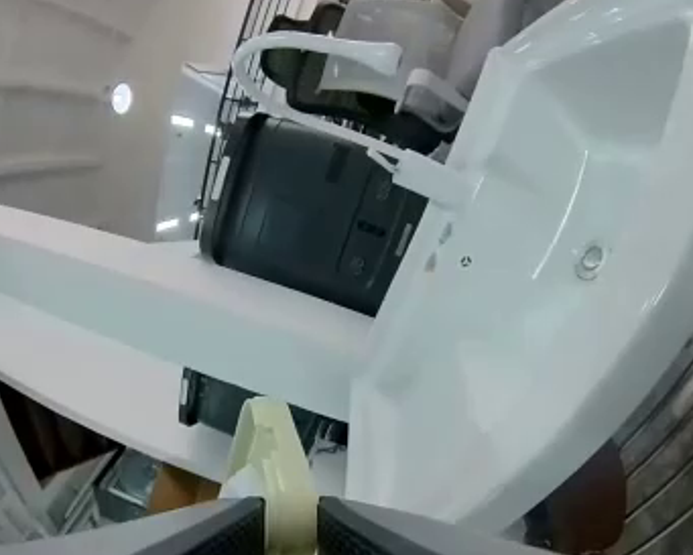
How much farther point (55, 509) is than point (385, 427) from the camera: 1.08 m.
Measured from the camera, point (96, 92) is 3.94 m away.
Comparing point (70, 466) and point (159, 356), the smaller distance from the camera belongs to point (159, 356).
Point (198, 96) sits 4.78 m from the camera.
